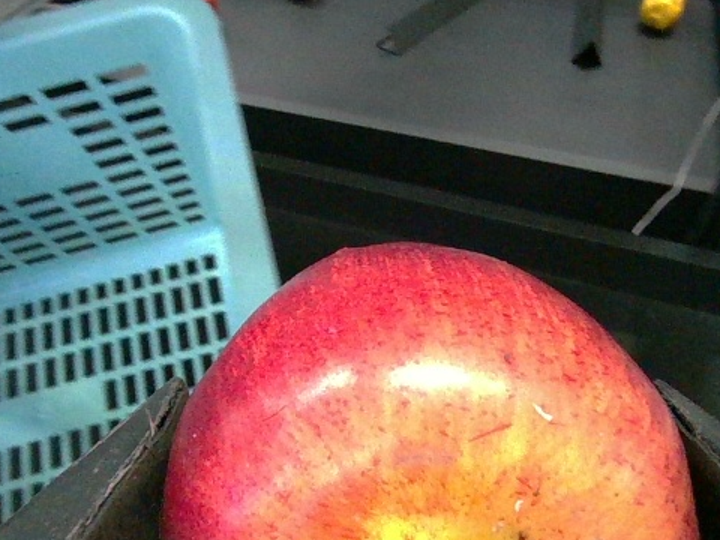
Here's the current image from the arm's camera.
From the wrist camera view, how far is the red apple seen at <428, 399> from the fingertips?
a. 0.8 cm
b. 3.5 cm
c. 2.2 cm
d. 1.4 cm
b
